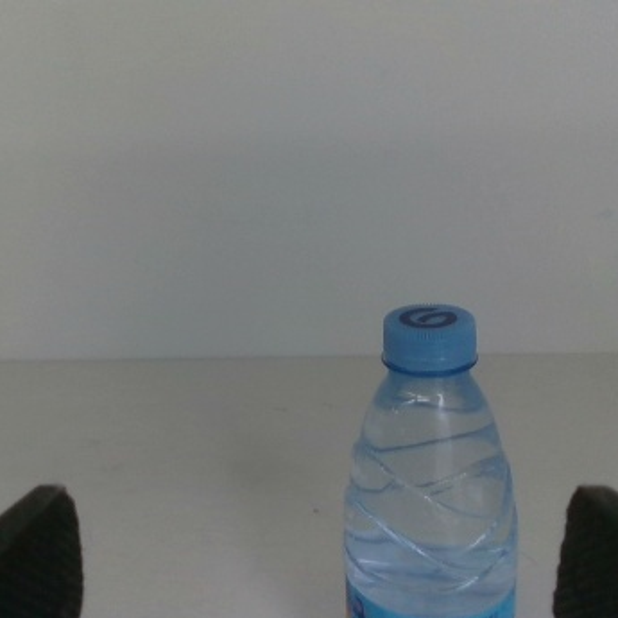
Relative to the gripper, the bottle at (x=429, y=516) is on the right.
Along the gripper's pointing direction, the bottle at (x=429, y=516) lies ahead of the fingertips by 137 millimeters.
